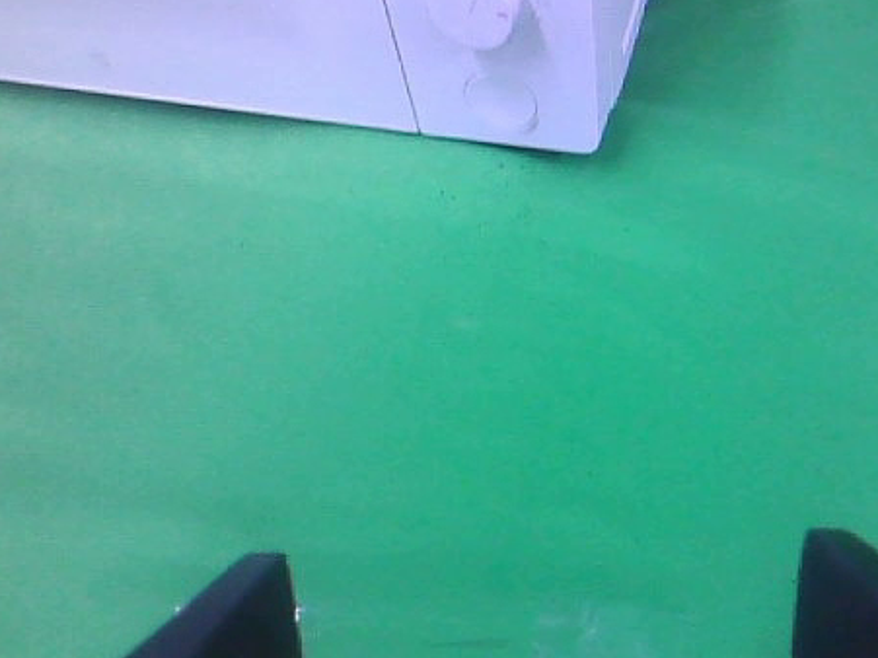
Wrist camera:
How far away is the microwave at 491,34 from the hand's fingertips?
approx 0.32 meters
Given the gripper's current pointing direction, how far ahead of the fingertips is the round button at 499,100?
0.36 meters or so.
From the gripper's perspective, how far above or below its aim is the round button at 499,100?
0.02 meters up relative to the gripper axis.
